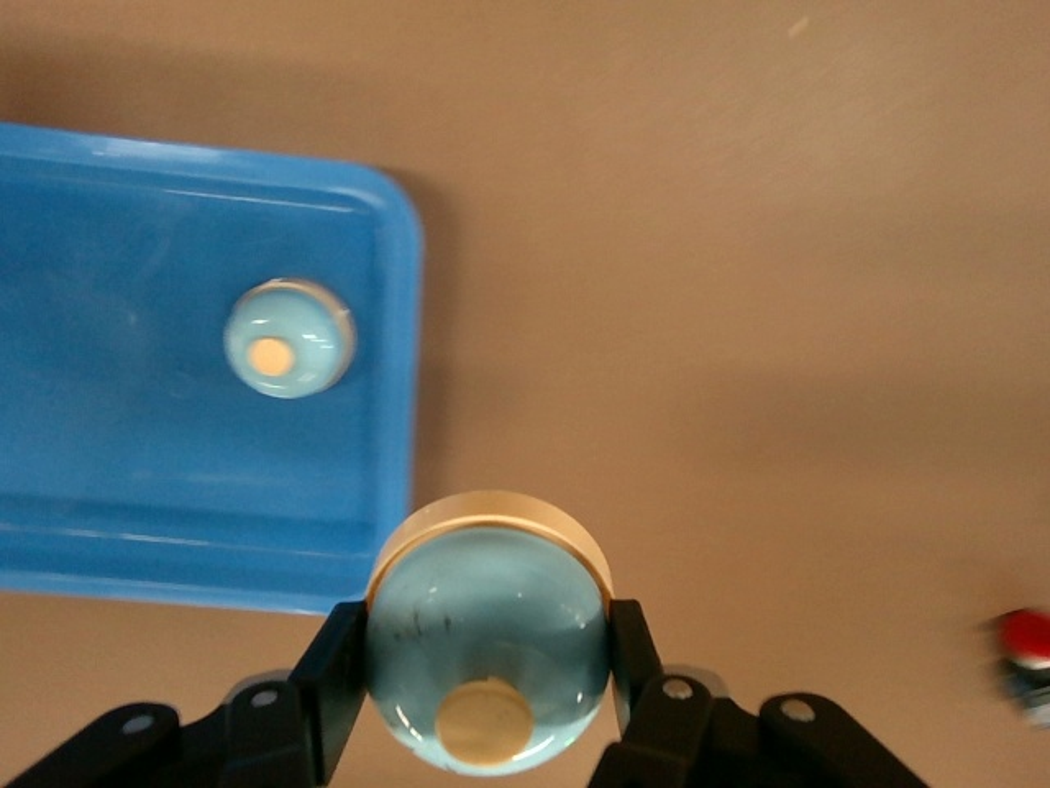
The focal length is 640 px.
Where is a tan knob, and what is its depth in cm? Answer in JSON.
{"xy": [484, 723], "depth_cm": 12.2}
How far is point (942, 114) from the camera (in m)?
0.32
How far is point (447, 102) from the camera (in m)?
0.32
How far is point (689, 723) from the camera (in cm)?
10.3
